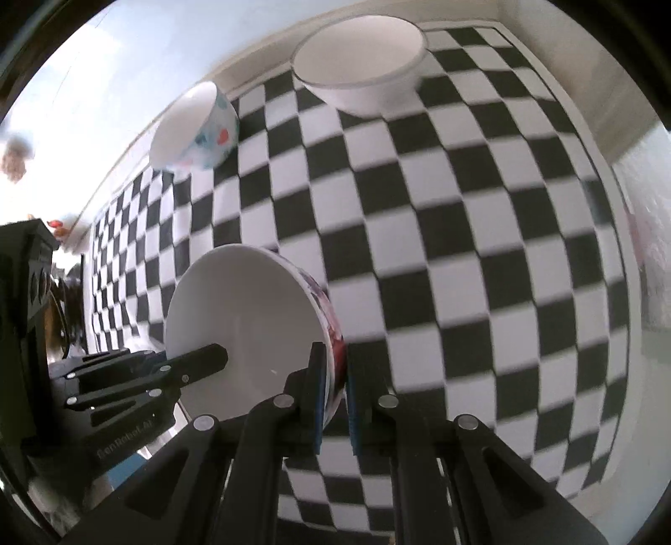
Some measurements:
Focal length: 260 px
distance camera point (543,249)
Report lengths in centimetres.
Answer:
14.0 centimetres
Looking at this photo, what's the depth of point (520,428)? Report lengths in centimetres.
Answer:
13.6 centimetres
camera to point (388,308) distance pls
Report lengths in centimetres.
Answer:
18.0 centimetres
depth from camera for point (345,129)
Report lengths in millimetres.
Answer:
198 millimetres
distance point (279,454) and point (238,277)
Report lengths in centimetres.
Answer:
11.0 centimetres
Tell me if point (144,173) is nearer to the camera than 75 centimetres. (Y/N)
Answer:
Y
